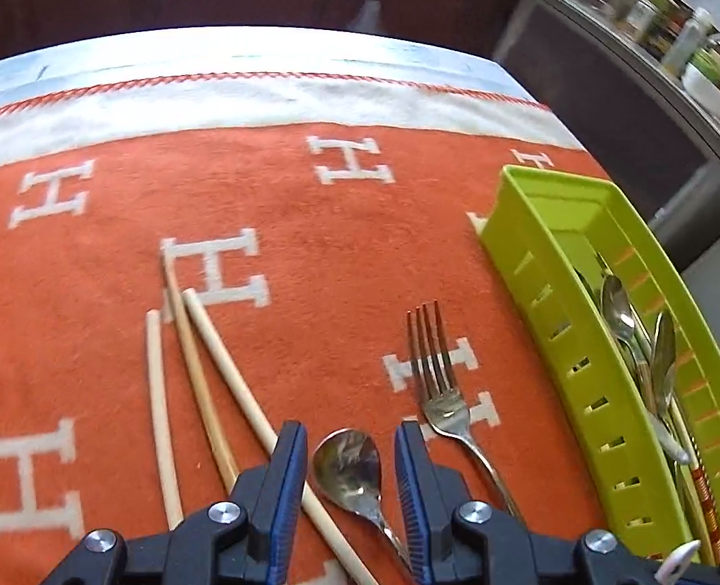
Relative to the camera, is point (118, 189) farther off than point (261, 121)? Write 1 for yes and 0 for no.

0

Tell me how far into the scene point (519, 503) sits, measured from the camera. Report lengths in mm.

155 millimetres

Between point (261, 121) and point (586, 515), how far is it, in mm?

290 millimetres

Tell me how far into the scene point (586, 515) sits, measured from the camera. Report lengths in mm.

158 millimetres

